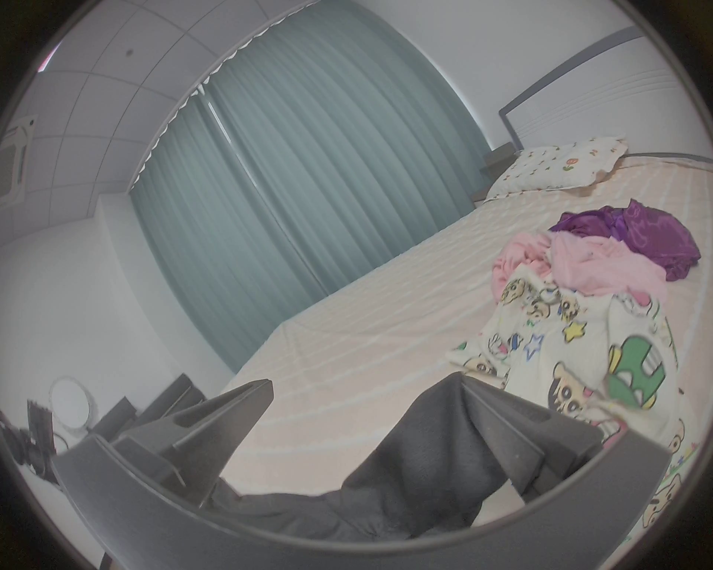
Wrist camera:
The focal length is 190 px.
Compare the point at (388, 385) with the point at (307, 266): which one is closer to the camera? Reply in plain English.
Comparing how far the point at (388, 385) and the point at (307, 266) are from the camera, the nearer is the point at (388, 385).
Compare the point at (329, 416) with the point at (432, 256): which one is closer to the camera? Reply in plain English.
Comparing how far the point at (329, 416) and the point at (432, 256) are from the camera, the nearer is the point at (329, 416).
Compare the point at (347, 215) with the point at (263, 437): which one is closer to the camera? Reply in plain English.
Comparing how far the point at (347, 215) and the point at (263, 437) are from the camera, the nearer is the point at (263, 437).
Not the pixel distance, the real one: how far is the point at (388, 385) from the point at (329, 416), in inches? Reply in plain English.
The vector from the point at (388, 385) to the point at (329, 416) has a length of 4.6 inches.
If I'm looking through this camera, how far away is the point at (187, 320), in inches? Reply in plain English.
Measured from the camera, the point at (187, 320) is 70.0 inches away.
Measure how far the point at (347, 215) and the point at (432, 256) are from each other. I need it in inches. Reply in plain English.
Taking depth into account, the point at (347, 215) and the point at (432, 256) are 32.9 inches apart.
